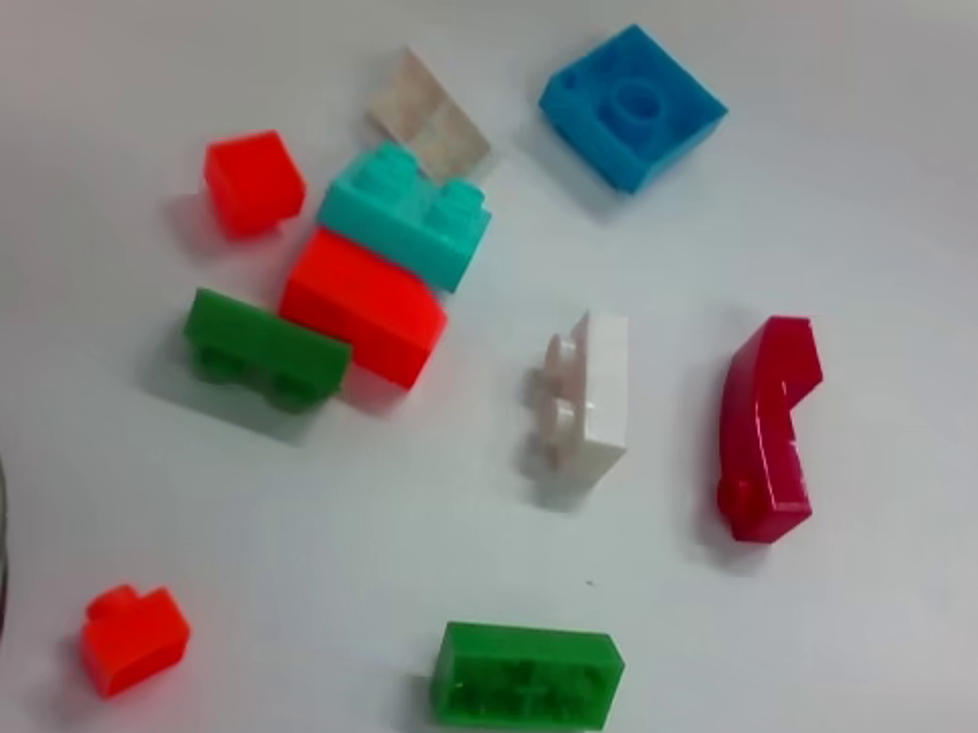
What's the range from the camera to the small red block located at column 138, row 635? In centimetres, please. Use a full sentence.
Answer: The small red block located at column 138, row 635 sits 20.3 centimeters from the camera.
What's the range from the camera to the teal block located at column 425, row 227? In centimetres, please. Use a full sentence.
Answer: The teal block located at column 425, row 227 sits 24.2 centimeters from the camera.
Hey, how wide's the teal block located at column 425, row 227? In centimetres, please. Use a full sentence.
Answer: From the image, the width of the teal block located at column 425, row 227 is estimated at 3.0 centimeters.
I'd like to know the width of the small red block located at column 138, row 635. In centimetres, please. Use a full sentence.
Answer: The true width of the small red block located at column 138, row 635 is 1.7 centimeters.
If you stretched a string from the small red block located at column 138, row 635 straight to the teal block located at column 425, row 227, how long would it be? In centimetres, please. Use a full sentence.
Answer: The estimated distance from the teal block located at column 425, row 227 to the small red block located at column 138, row 635 is 9.8 centimeters.
